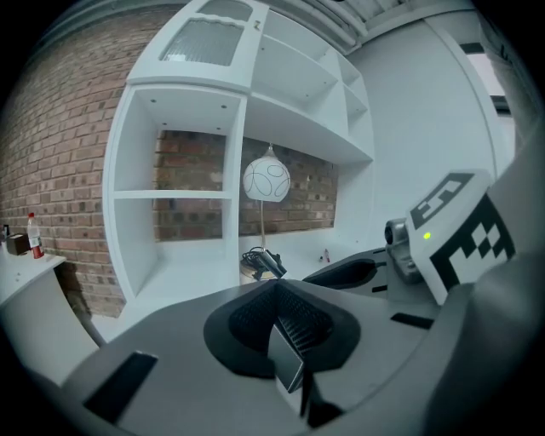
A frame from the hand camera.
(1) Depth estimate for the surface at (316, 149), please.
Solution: 57.2 cm
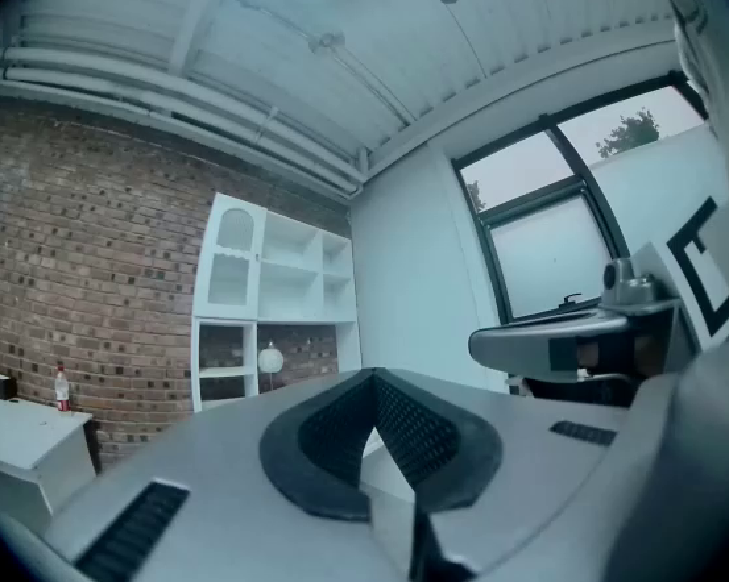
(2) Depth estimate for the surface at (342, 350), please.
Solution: 151.7 cm
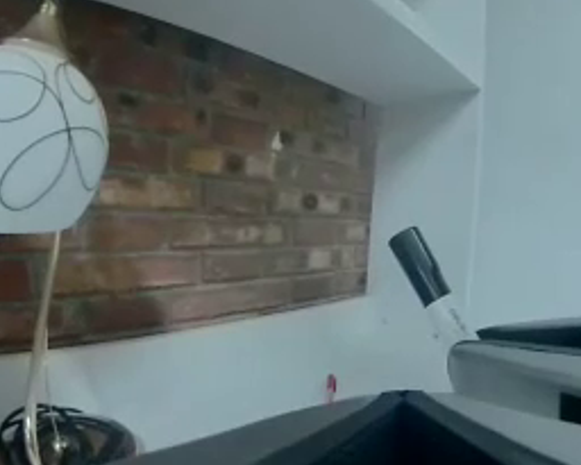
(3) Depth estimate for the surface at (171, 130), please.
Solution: 53.4 cm
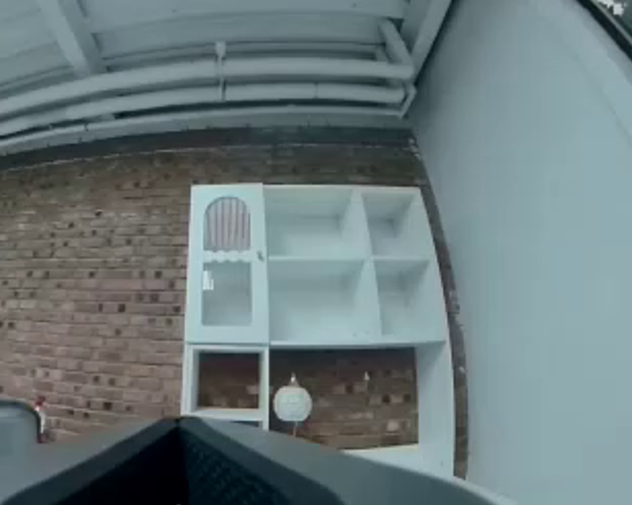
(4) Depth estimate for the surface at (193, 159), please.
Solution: 164.2 cm
